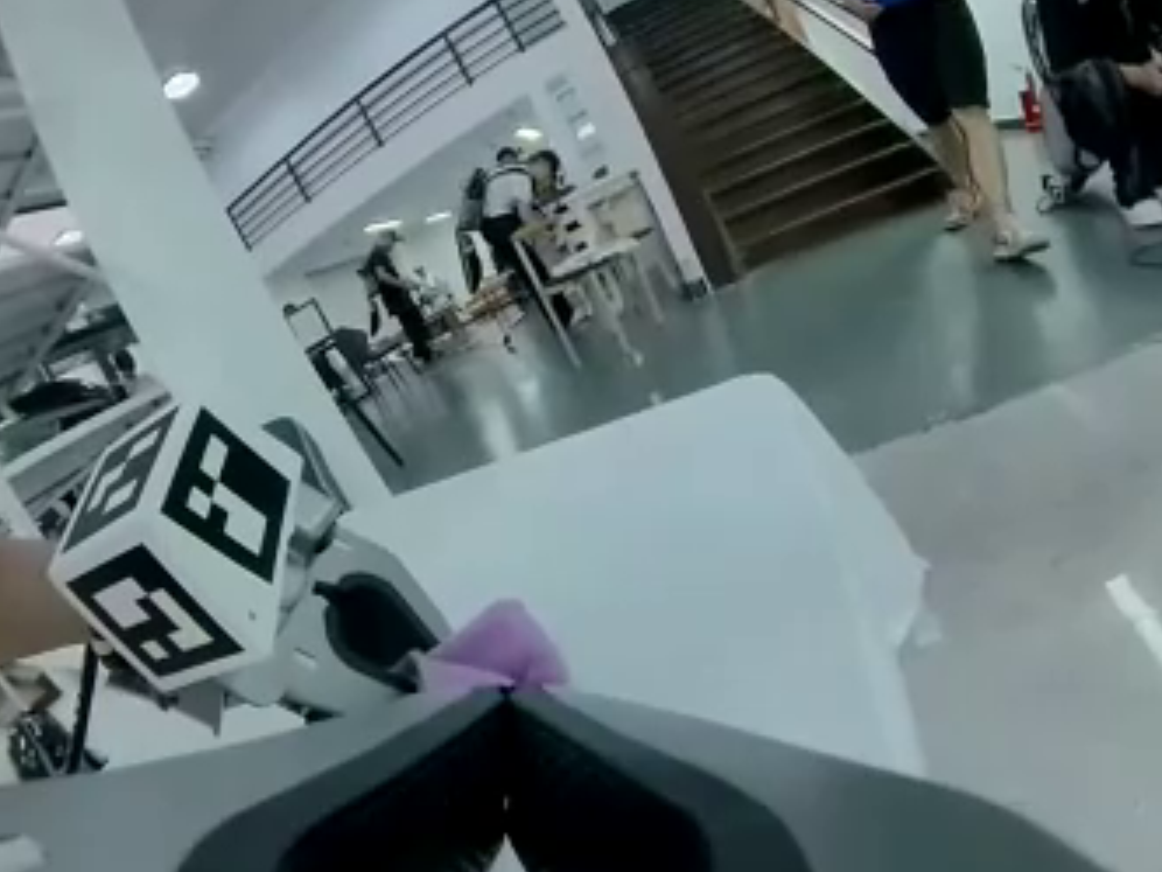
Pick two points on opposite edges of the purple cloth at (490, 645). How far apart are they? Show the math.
Actual span ≈ 5.7 cm
Opposite edges: (434, 648), (549, 643)
Apparent span = sqrt((549 - 434)^2 + (648 - 643)^2) = 115 px
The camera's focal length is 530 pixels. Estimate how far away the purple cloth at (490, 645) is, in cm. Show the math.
Distance = focal length * actual span / apparent span = 530 * 5.7 / 115 = 26.3 cm
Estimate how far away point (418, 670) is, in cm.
24.5
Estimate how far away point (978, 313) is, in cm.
111.4
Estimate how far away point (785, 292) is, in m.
1.99
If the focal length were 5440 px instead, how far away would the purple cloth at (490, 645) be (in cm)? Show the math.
Distance = focal length * actual span / apparent span = 5440 * 5.7 / 115 = 269.6 cm
